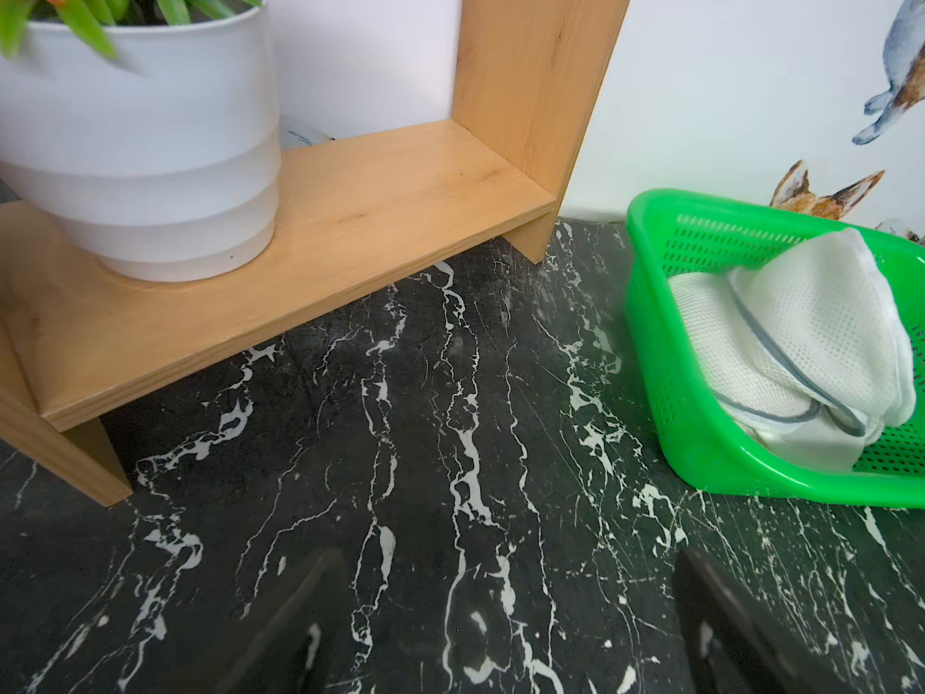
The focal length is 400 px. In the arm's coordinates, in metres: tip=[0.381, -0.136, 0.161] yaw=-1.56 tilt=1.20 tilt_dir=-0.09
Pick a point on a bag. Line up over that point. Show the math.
Bag: at (815, 342)
Spot straight below the gripper: (443, 647)
Offset right in the picture ≈ 0.246 m
Offset up in the picture ≈ 0.167 m
Picture right, in the arm's axes = (cos(yaw), sin(yaw)) = (cos(-1.56), sin(-1.56)) = (0.011, -1.000)
Picture up, in the arm's axes = (-sin(yaw), cos(yaw)) = (1.000, 0.011)
Move = offset right × picture right + offset up × picture up = 0.246 × (0.011, -1.000) + 0.167 × (1.000, 0.011) = (0.170, -0.244) m
Target = tip + move = (0.381, -0.136) + (0.170, -0.244) = (0.551, -0.380) m
Distance to move = √(0.170² + (-0.244)²) = 0.297 m
Lined up before moving (within 0.02 m)? 0.297 ≥ 0.02, so no
